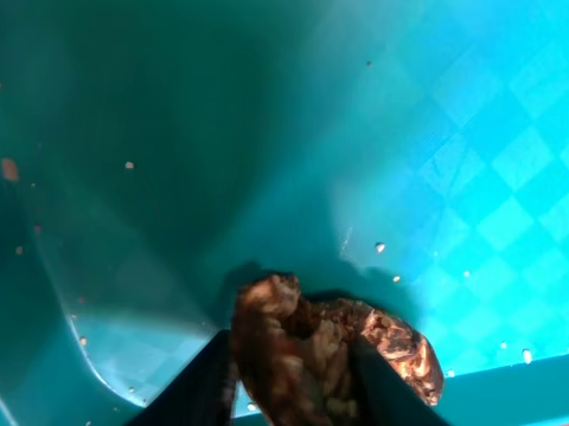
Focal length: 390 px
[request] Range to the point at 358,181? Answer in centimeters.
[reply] 9 cm or so.
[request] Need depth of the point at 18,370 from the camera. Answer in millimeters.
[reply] Maybe 83 mm.
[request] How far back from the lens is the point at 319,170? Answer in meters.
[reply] 0.08 m, roughly.
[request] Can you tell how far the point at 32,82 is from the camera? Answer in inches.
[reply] Around 3 in.
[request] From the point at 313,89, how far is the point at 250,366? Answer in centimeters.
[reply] Best guess: 6 cm.
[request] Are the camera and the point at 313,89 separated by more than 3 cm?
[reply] Yes
